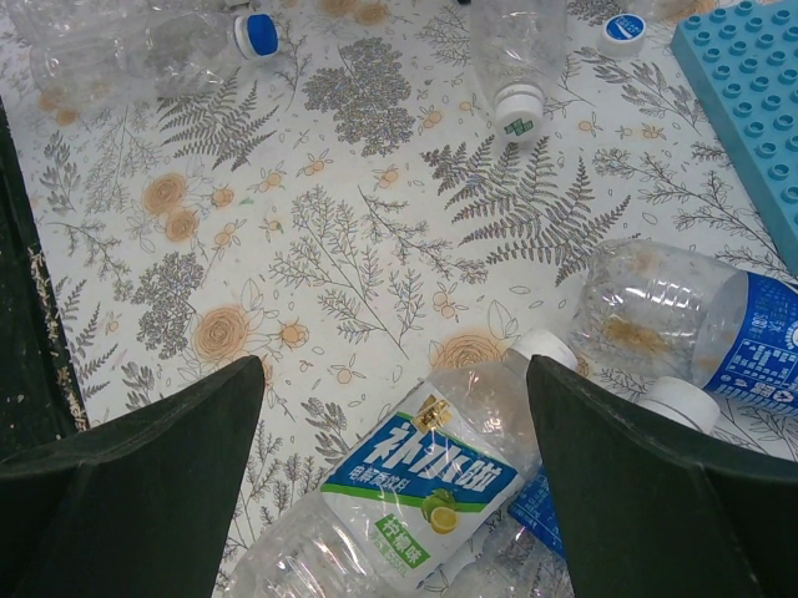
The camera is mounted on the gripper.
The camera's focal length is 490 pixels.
To put a marker next to the blue cap at (262, 30) on the side farthest from the white bottle cap at (621, 37), should it go on the right or left of the blue cap at (262, 30) in the photo?
A: left
B: right

A

Suppose the robot spins its wrist half a turn around the camera's viewing axis. Would the white bottle cap at (621, 37) then appear right or left of the blue cap at (262, 30)?
A: right
B: left

B

